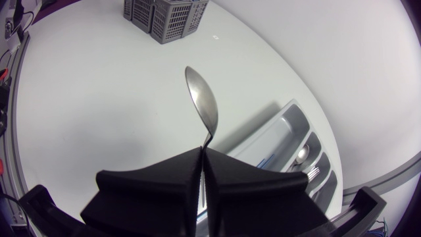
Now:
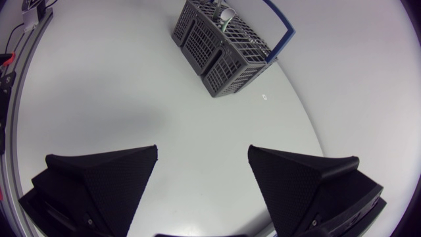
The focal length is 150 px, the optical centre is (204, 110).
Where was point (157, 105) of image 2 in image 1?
[115, 59]
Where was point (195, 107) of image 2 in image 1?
[146, 53]
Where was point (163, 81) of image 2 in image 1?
[119, 44]
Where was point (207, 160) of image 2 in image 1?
[160, 86]
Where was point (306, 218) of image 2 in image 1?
on the gripper
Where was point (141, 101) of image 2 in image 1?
[103, 60]
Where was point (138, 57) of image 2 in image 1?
[99, 36]
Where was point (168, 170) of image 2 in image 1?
[126, 99]
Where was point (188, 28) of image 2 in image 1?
[131, 3]
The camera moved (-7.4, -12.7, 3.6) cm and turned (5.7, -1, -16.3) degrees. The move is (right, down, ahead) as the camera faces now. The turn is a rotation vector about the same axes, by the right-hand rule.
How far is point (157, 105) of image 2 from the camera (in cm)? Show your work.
Same point in image 1: (115, 59)
Lens distortion: too large to triangulate
Estimated depth ≈ 25.5 cm
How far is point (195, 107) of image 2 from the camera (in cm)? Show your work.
Same point in image 1: (146, 53)
Lens distortion: too large to triangulate
Estimated depth ≈ 29.1 cm
